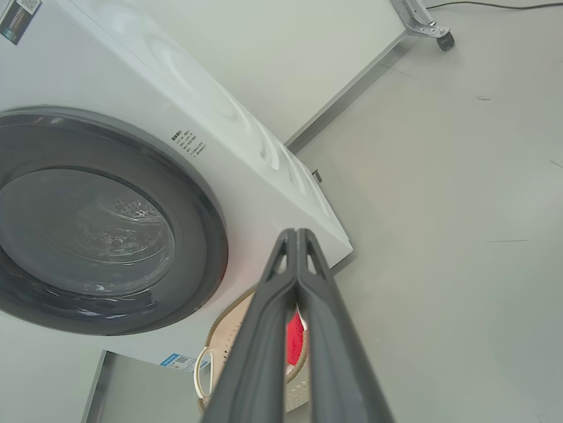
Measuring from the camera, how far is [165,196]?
42.5 cm

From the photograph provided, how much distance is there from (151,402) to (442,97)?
3.976ft

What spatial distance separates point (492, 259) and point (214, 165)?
0.454 metres

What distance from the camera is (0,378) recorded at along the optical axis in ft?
2.800

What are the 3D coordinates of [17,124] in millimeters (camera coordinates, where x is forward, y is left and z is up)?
(330, 310, 102)

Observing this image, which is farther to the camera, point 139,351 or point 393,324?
point 139,351

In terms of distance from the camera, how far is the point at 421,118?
743mm

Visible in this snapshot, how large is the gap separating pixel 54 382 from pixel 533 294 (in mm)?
1346

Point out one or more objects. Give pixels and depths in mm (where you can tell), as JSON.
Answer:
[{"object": "caster", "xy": [444, 41], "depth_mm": 815}, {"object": "basket", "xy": [215, 346], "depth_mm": 610}, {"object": "washing machine", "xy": [104, 77], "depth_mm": 352}, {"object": "red clothes", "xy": [294, 341]}]

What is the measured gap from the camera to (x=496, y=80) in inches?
25.11

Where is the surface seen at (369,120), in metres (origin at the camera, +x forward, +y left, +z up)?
(0.905, -0.276, 0.285)

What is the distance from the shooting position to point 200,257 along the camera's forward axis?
1.614 feet

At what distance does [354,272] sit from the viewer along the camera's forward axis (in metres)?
0.615

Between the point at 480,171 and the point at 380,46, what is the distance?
62.0cm

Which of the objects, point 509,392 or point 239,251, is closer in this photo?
point 509,392

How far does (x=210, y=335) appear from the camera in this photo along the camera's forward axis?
61.6cm

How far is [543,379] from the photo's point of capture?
323mm

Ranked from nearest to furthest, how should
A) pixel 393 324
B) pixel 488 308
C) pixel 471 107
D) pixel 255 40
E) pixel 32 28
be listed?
pixel 32 28 → pixel 488 308 → pixel 393 324 → pixel 471 107 → pixel 255 40
